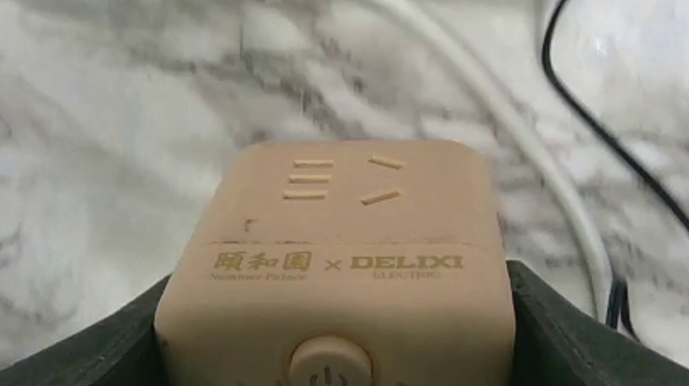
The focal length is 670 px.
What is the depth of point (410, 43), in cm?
20.6
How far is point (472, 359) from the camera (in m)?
0.10
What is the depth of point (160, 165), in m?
0.22
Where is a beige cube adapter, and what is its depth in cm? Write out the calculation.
Position in the image: (334, 325)
Edges: (159, 335), (512, 335)
Size in the image = 512 - 159 = 353 px
Physical size: about 5.4 cm
Depth = focal length * physical size / size in the image = 670 * 5.4 / 353 = 10.2 cm
